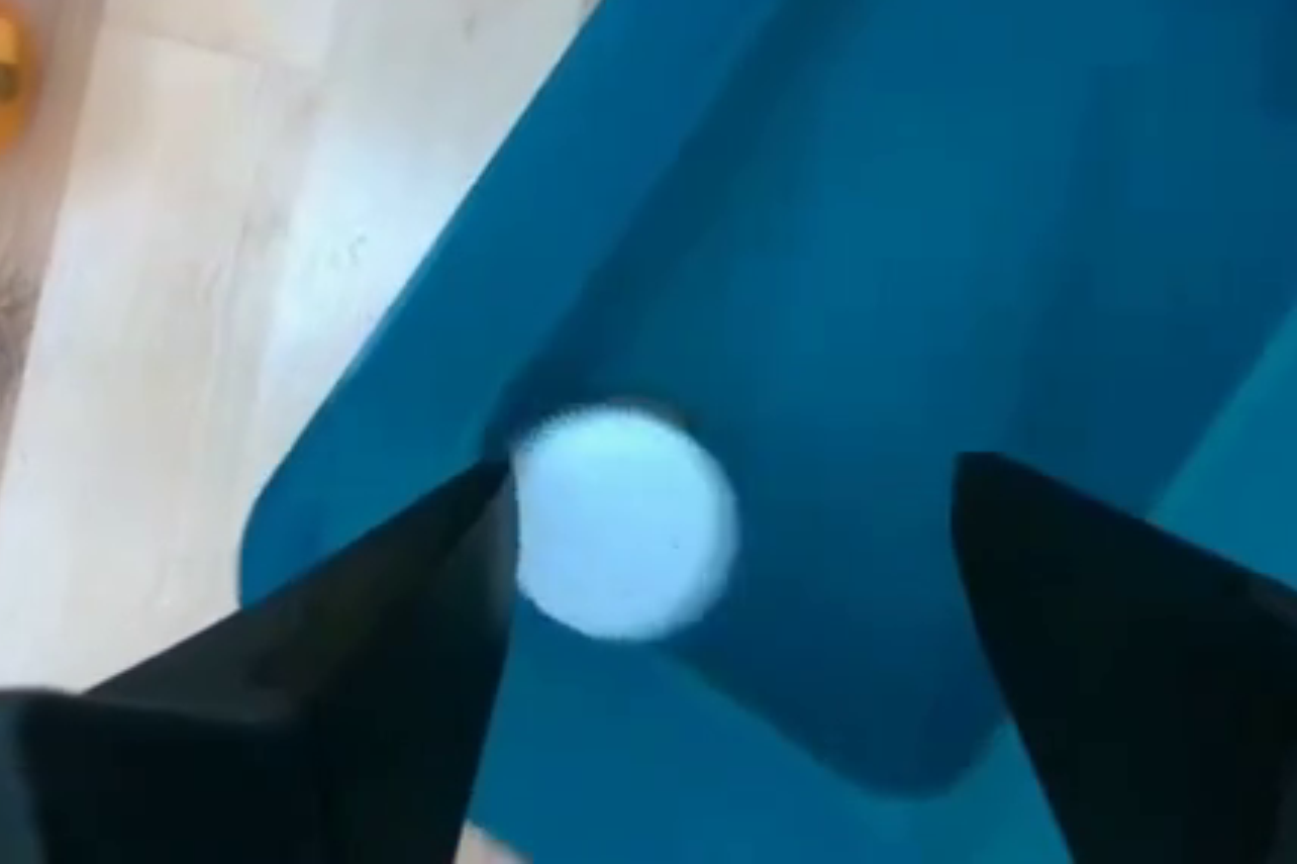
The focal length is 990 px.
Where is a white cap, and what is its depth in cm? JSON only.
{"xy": [622, 519], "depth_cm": 11.5}
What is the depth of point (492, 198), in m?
0.12
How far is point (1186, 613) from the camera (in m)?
0.07
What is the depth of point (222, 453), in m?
0.18
